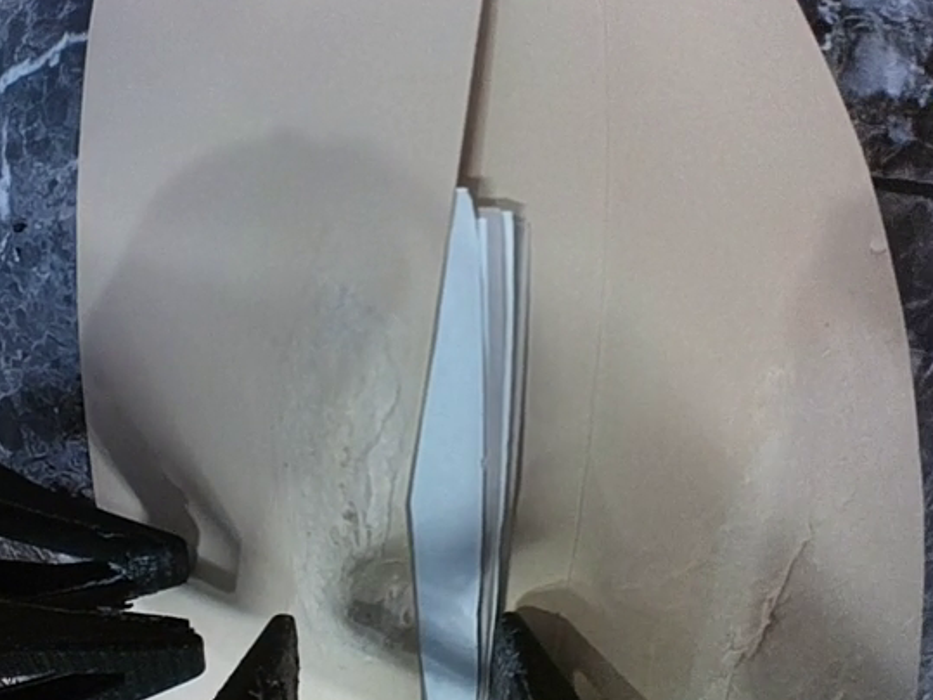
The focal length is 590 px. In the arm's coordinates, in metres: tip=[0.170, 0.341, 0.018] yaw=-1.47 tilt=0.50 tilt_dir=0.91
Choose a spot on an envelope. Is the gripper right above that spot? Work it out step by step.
Envelope: at (298, 85)
Spot straight below the gripper: (406, 623)
Gap right in the picture: about -0.019 m
Gap up in the picture: about 0.095 m
Picture right, in the arm's axes = (cos(yaw), sin(yaw)) = (cos(-1.47), sin(-1.47)) = (0.101, -0.995)
Picture up, in the arm's axes = (-sin(yaw), cos(yaw)) = (0.995, 0.101)
Move = gap right * picture right + gap up * picture up = -0.019 * (0.101, -0.995) + 0.095 * (0.995, 0.101) = (0.093, 0.028) m
New position = tip + move = (0.170, 0.341) + (0.093, 0.028) = (0.263, 0.369) m
Length of the move = sqrt(0.093^2 + 0.028^2) = 0.097 m
Lined up (within 0.02 m)? 0.097 >= 0.02, so no
